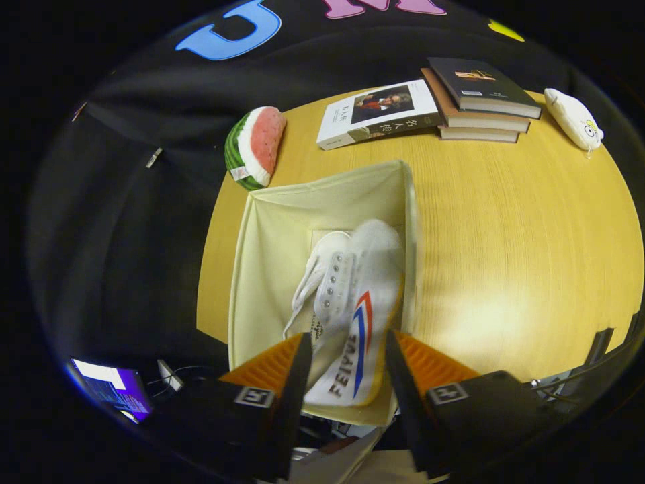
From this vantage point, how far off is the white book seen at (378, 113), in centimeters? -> Its depth is about 36.0 centimeters.
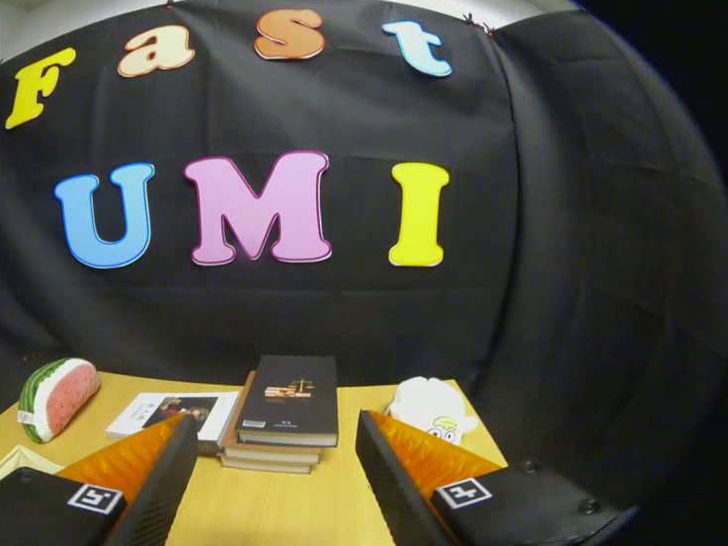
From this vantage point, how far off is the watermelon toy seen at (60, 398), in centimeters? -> Its depth is about 40.3 centimeters.
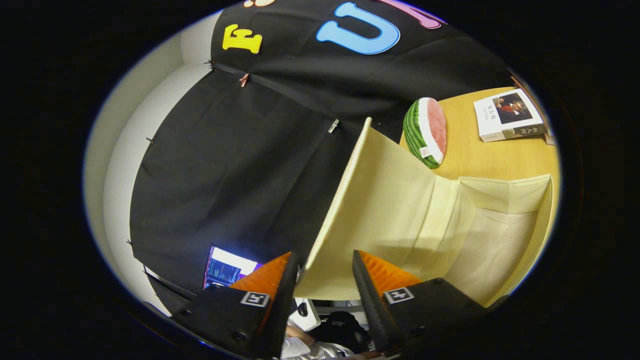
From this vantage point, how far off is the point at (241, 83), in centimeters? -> Its depth is about 78.8 centimeters.
